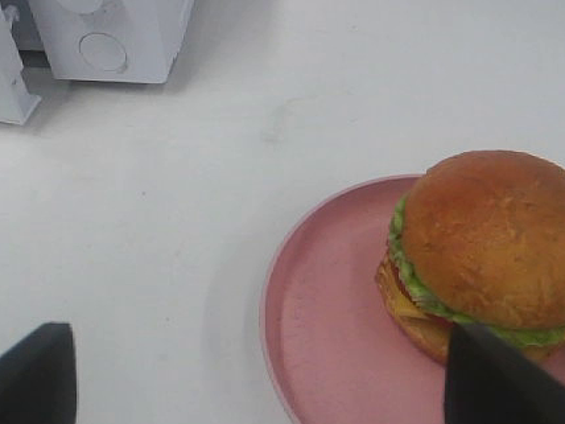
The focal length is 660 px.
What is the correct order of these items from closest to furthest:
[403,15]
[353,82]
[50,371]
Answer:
[50,371] → [353,82] → [403,15]

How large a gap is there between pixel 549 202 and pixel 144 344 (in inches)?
9.31

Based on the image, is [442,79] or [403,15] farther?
[403,15]

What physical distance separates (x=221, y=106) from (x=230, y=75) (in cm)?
3.9

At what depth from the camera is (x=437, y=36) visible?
591 mm

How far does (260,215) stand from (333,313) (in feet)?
0.305

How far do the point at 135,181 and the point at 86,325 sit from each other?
0.391 ft

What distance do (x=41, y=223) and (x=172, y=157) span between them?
105mm

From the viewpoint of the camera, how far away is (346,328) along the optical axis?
0.394 m

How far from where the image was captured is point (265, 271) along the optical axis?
42.9 centimetres

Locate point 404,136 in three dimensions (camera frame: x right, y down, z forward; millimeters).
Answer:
(94, -58, 507)

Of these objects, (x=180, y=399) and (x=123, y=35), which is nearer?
(x=180, y=399)

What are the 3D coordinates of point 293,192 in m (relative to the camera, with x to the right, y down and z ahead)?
(0.008, -0.014, 0.470)

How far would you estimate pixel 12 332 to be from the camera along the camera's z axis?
397mm

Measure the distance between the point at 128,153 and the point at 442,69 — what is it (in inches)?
10.69

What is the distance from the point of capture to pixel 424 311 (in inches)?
13.80

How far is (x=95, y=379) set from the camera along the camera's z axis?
37.8 cm

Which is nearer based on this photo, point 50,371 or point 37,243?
point 50,371

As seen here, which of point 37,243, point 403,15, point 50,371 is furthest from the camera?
point 403,15

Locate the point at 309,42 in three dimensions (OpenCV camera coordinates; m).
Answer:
(0.024, -0.151, 0.585)

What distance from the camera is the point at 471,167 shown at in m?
0.336

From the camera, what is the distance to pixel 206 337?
1.296 feet

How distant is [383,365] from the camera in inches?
14.92
